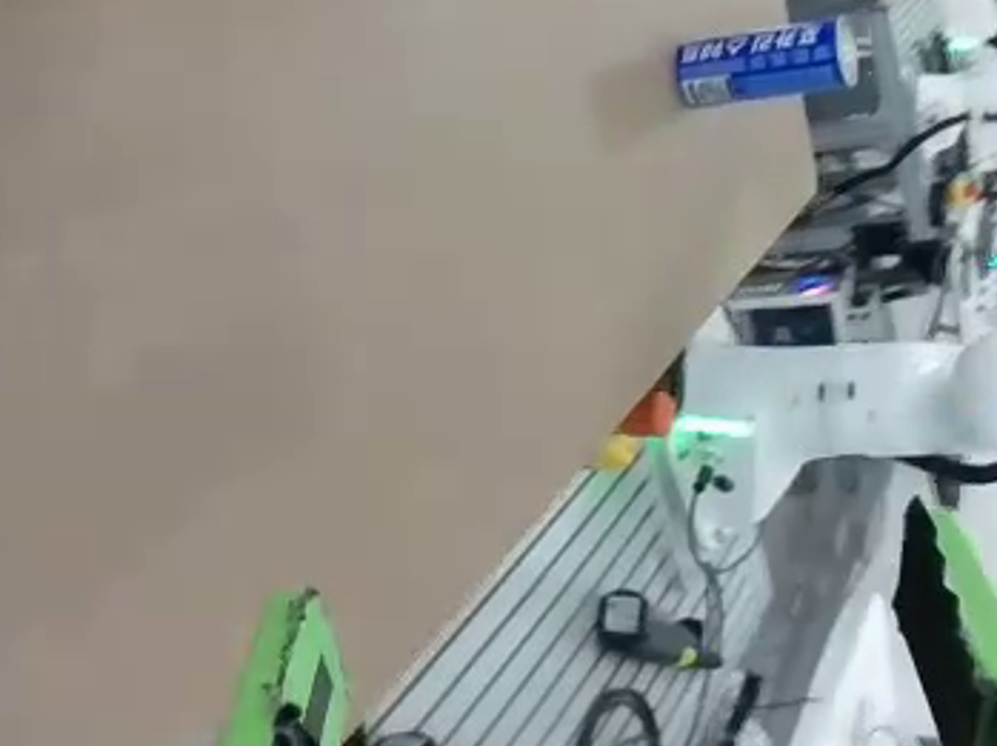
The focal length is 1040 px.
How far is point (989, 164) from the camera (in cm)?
293.0
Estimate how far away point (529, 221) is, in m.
0.57
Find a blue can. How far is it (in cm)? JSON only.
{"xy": [761, 64], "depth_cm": 73.2}
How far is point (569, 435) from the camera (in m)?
0.60
